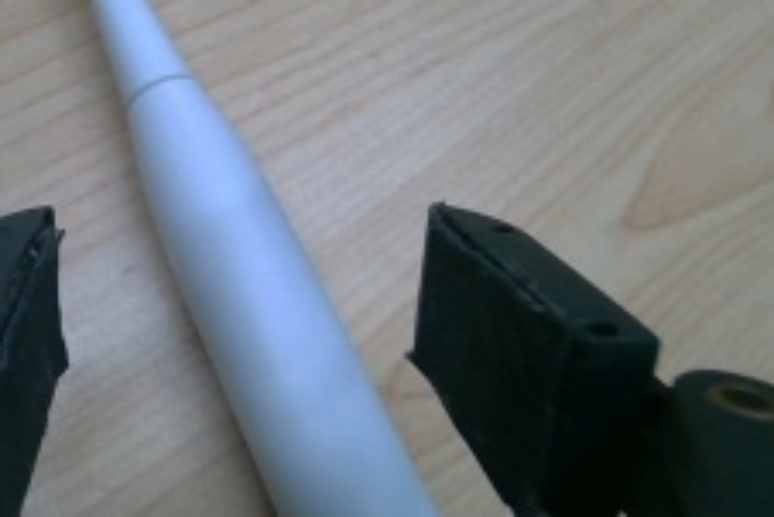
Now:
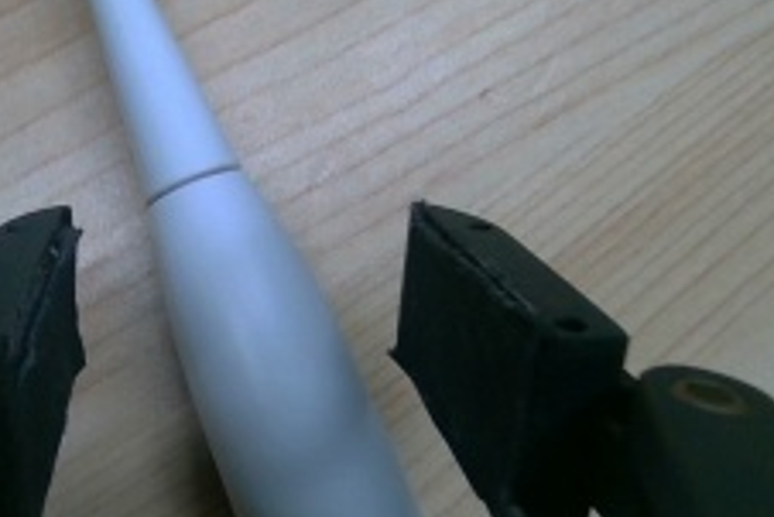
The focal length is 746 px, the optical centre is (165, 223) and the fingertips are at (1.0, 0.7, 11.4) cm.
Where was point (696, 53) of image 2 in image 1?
[525, 28]
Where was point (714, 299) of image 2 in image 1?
[550, 195]
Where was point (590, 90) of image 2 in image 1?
[449, 56]
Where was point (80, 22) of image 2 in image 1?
out of view
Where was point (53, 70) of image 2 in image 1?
[52, 31]
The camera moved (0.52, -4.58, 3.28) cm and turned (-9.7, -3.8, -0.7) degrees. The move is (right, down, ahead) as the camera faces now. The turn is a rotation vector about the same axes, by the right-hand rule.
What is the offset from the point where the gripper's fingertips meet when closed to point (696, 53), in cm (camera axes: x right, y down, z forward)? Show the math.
Same point in image 1: (525, 28)
Lens distortion: small
With the camera's turn undone = (525, 28) rotated by (9.7, 3.8, 0.7) degrees = (617, -120)
Disparity in y = -120 - 53 = -173 px
Pixels from centre = -120 - 223 = -343 px
Depth = (focal length × move down - pixels from centre × move ahead) / disparity = (746 × (-4.58) - (-343) × 3.28) / (-173) = (-3416.68 - (-1125.04)) / (-173) = -2291.64 / (-173) = 13.2 cm
Right of the camera = (x - centre x) × depth / focal length = (696 - 165) × 13.2 / 746 = 9.4 cm
Down from the camera = (y - centre y) × depth / focal length = (53 - 223) × 13.2 / 746 = -3.0 cm
From the fingertips = (right, down, depth) - fingertips = (9.4, -3.0, 13.2) - (1.0, 0.7, 11.4) = (8.4, -3.7, 1.8) cm
Is that point where the fingertips would close? no
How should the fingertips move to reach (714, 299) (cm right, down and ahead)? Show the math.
Same point in image 1: (550, 195)
Lens distortion: small
With the camera's turn undone = (550, 195) rotated by (9.7, 3.8, 0.7) degrees = (625, 68)
Disparity in y = 68 - 299 = -231 px
Pixels from centre = 68 - 223 = -155 px
Depth = (focal length × move down - pixels from centre × move ahead) / disparity = (746 × (-4.58) - (-155) × 3.28) / (-231) = (-3416.68 - (-508.4)) / (-231) = -2908.28 / (-231) = 12.6 cm
Right of the camera = (x - centre x) × depth / focal length = (714 - 165) × 12.6 / 746 = 9.3 cm
Down from the camera = (y - centre y) × depth / focal length = (299 - 223) × 12.6 / 746 = 1.3 cm
From the fingertips = (right, down, depth) - fingertips = (9.3, 1.3, 12.6) - (1.0, 0.7, 11.4) = (8.3, 0.6, 1.2) cm
Is that point where the fingertips would close? no
